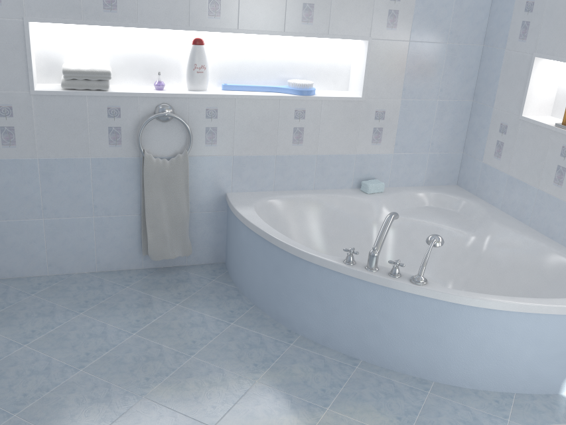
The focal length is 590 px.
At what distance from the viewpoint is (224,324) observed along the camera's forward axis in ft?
9.54

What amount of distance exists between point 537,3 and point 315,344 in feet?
6.97

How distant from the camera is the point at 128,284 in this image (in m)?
3.22

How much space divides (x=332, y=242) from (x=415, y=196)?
633 millimetres

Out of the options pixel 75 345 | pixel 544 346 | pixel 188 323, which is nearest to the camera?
pixel 544 346

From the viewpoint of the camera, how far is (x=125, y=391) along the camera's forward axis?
2385 millimetres

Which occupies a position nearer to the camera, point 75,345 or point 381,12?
point 75,345

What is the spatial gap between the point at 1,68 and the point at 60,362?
141 centimetres

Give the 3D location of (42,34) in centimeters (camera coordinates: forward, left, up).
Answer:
(300, 121, 89)

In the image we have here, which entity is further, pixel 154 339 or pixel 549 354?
pixel 154 339

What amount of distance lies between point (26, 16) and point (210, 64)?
0.95 m

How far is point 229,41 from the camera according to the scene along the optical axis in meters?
3.28

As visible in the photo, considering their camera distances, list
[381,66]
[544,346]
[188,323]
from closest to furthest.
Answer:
1. [544,346]
2. [188,323]
3. [381,66]

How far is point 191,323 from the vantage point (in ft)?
9.51

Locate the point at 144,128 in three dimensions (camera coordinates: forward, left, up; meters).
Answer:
(3.12, 0.73, 0.44)

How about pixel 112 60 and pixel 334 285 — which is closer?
pixel 334 285

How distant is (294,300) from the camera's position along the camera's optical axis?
2.83m

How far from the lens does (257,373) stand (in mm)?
2555

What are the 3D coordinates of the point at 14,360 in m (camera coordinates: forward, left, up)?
(2.53, 1.15, -0.63)

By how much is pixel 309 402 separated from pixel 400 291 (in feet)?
1.97

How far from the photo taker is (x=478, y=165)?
3643mm

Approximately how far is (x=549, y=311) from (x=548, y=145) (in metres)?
1.07

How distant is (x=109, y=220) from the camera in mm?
3246
